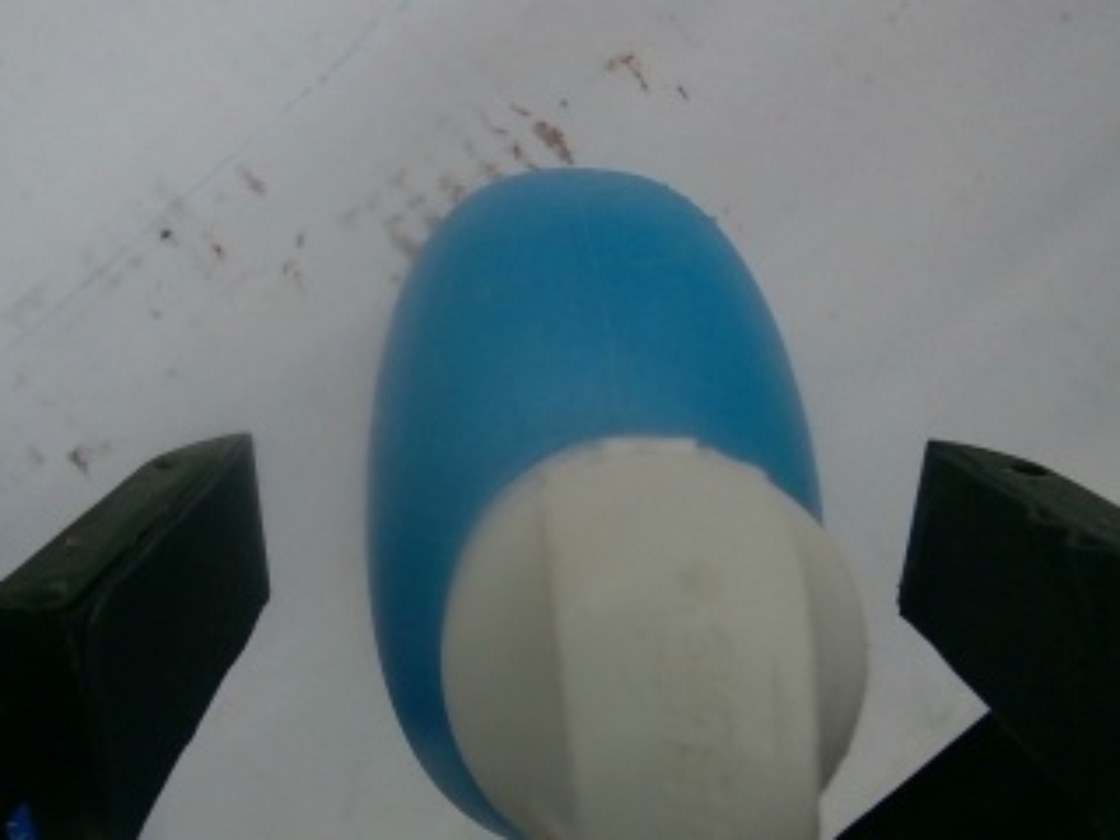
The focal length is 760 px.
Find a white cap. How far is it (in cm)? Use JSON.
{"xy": [656, 628], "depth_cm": 5.1}
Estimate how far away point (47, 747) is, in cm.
6.3
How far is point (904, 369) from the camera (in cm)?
24.8
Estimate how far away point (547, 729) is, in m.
0.05
